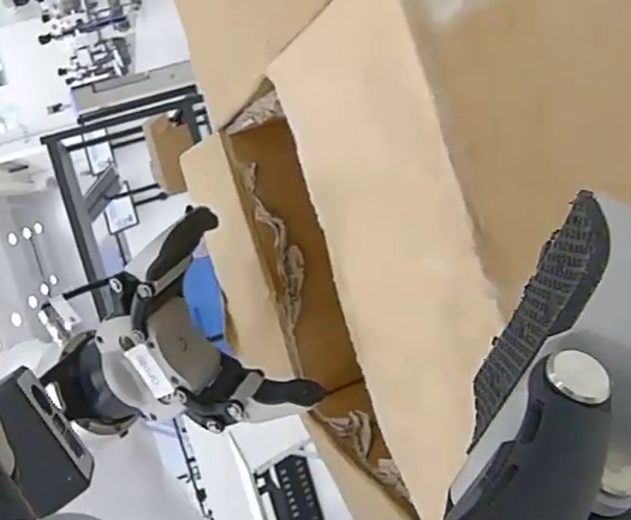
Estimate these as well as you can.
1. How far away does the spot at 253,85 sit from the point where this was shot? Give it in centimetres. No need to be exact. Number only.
32
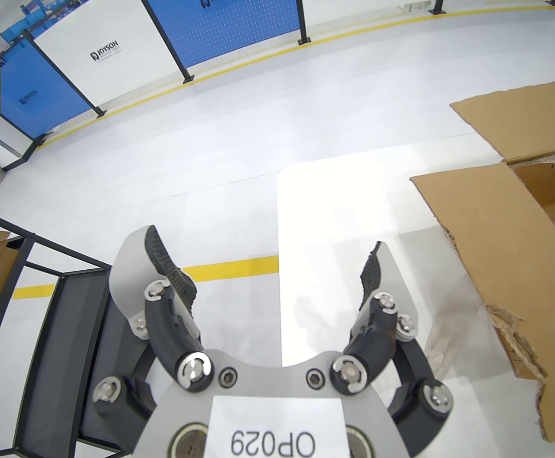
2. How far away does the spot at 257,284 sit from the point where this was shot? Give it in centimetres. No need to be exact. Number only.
107
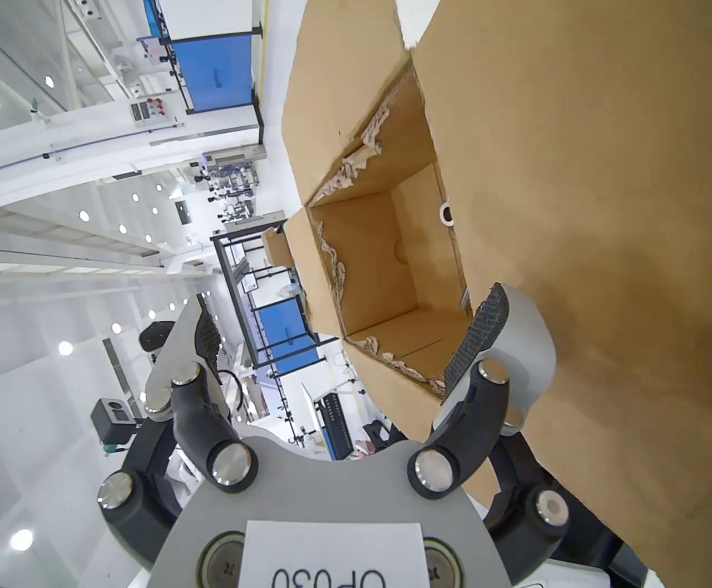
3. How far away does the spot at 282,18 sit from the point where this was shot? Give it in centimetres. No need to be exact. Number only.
224
